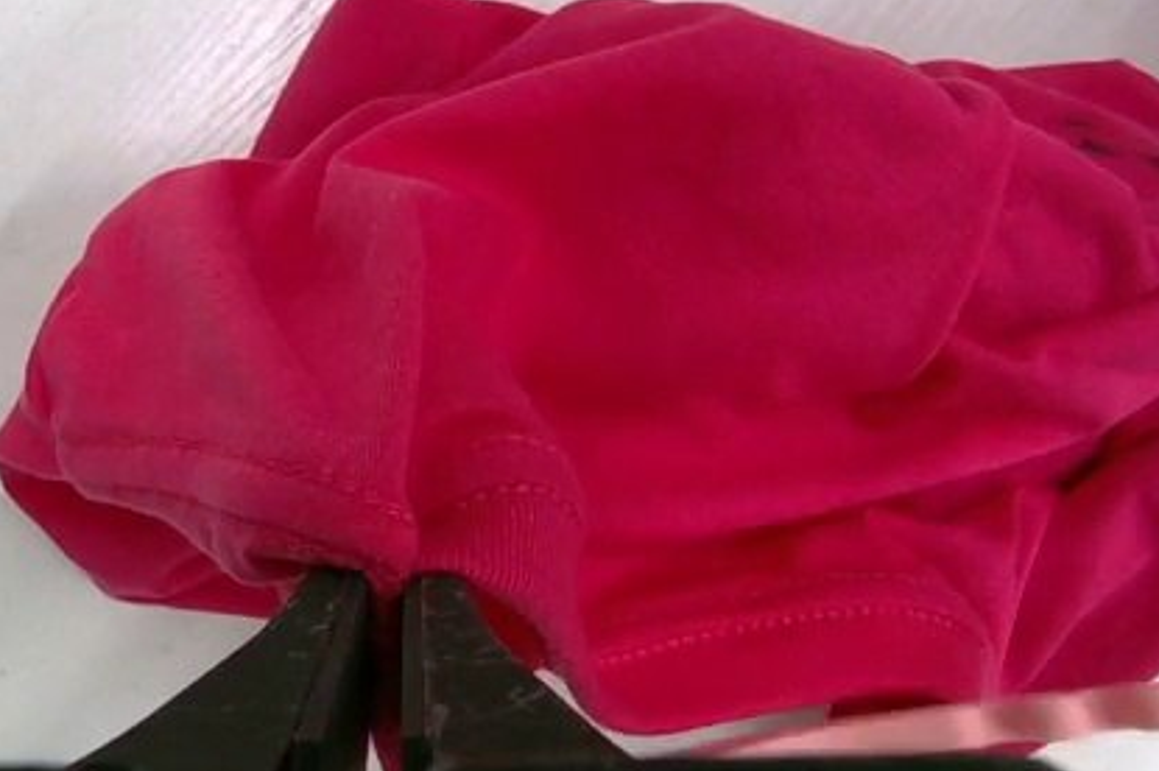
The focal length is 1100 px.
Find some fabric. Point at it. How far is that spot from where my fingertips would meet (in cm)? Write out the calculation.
Where the fingertips would meet: at (386, 570), depth: about 14.9 cm
Fabric: at (802, 367), depth: about 18.8 cm
Forward = object depth - fingertip depth = 18.8 - 14.9 = 3.9 cm
Right of the fingertips: about 7.0 cm
Down from the fingertips: about -3.1 cm
Total distance = sqrt(forward^2 + right^2 + down^2) = sqrt(3.9^2 + 7.0^2 + (-3.1)^2) = 8.6 cm
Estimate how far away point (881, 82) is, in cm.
18.1
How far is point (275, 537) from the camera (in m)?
0.137
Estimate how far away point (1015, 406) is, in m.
0.193
